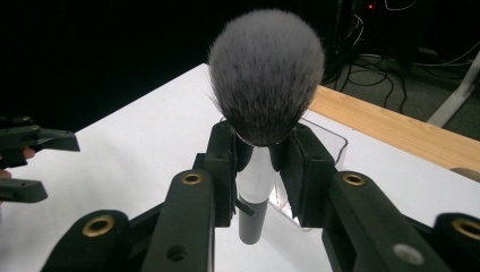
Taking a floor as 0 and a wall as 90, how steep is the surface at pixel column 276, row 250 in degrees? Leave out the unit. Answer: 0
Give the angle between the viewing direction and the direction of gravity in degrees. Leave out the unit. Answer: 47
